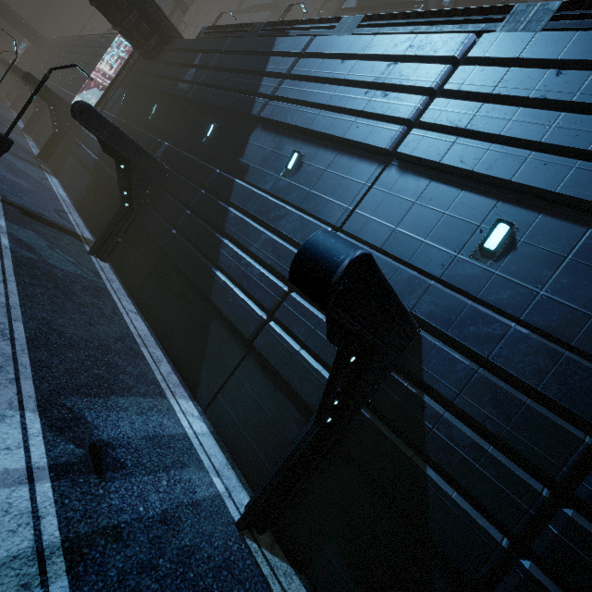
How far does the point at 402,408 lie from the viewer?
5387 mm

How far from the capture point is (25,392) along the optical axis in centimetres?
506

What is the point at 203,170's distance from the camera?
1152 cm

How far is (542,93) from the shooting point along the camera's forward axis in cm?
601

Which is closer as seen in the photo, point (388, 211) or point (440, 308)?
point (440, 308)

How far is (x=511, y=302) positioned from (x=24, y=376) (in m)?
8.83

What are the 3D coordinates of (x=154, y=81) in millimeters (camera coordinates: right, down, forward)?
(-8417, -12694, 17547)

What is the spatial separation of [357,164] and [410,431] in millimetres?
6643

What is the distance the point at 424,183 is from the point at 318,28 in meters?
9.61

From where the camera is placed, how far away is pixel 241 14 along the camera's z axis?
42.8 metres

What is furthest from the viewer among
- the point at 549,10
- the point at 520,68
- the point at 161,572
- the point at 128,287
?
the point at 128,287

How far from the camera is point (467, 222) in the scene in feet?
20.1

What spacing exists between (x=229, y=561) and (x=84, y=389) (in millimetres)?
4152

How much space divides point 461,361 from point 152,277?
1046 cm

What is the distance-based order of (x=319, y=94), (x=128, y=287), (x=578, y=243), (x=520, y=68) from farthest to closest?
1. (x=128, y=287)
2. (x=319, y=94)
3. (x=520, y=68)
4. (x=578, y=243)

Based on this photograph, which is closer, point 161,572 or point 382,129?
point 161,572

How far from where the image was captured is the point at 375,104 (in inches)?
322

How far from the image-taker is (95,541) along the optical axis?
3863 millimetres

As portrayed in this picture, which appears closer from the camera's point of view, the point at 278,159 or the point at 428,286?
the point at 428,286

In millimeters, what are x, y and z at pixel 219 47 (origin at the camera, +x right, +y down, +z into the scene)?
(-3748, -12199, 14539)

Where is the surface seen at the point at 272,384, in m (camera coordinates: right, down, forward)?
(-0.57, 2.13, 7.13)

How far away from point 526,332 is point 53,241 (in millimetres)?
14748

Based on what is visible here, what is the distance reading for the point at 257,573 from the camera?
4.94 metres
